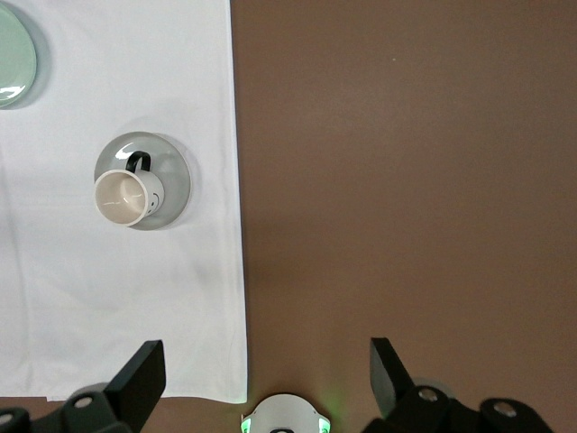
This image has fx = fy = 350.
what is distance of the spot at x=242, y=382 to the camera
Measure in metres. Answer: ~0.721 metres
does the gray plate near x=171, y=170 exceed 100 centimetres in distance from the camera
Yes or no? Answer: No
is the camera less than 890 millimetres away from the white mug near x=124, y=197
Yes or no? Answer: Yes
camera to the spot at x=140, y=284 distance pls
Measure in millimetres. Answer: ~696 millimetres
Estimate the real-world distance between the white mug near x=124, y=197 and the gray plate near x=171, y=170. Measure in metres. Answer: ~0.095 metres
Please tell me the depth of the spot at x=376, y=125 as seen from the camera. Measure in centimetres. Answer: ~62.8 centimetres
